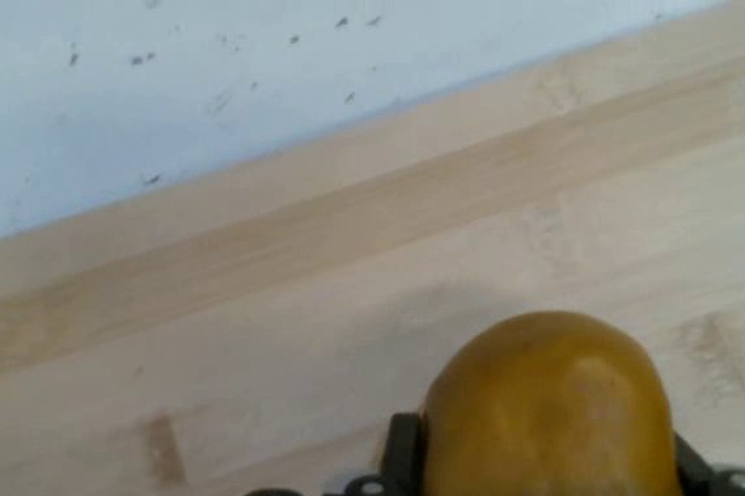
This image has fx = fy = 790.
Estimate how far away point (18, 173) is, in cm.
27.7
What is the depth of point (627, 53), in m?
0.253
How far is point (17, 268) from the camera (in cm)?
24.2
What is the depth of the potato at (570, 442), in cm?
15.2
